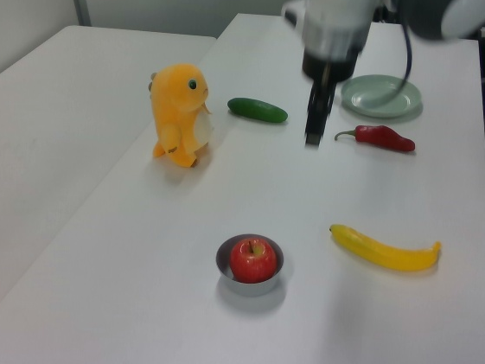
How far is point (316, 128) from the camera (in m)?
0.781
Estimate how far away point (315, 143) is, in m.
0.809
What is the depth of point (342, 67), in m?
0.723
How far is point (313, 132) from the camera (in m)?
0.774
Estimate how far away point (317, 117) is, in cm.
75.8
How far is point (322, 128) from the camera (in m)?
0.761
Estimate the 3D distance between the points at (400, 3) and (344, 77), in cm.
13.9
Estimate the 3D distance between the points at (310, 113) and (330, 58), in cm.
8.1
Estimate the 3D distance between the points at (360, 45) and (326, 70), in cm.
5.6
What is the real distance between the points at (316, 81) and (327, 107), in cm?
4.1
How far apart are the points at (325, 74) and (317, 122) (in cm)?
6.9
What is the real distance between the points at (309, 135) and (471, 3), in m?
0.280
